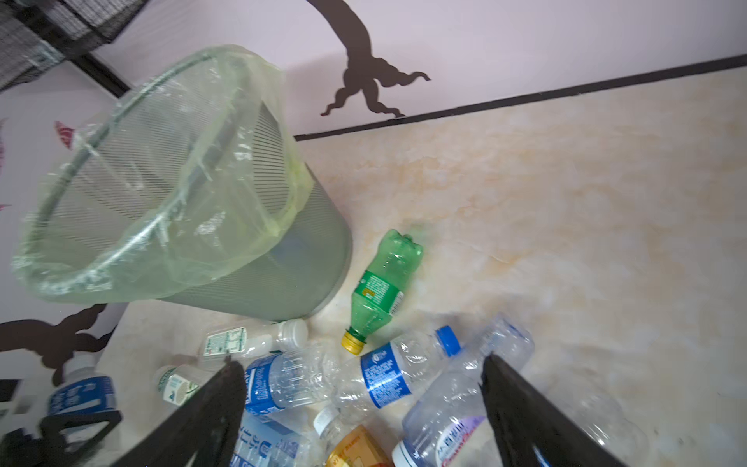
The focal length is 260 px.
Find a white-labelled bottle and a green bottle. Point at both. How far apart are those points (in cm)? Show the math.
White-labelled bottle: pixel (245, 339), depth ≈ 37.5 cm
Green bottle: pixel (385, 281), depth ≈ 33.7 cm
Difference in the image plane ≈ 21.5 cm
Depth difference = 37.5 − 33.7 = 3.8 cm
Total distance = √(difference in the image plane² + depth difference²) = √(21.5² + 3.8²) = 21.8 cm
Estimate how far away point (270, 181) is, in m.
0.23
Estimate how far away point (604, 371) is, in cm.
26.4
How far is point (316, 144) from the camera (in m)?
0.61
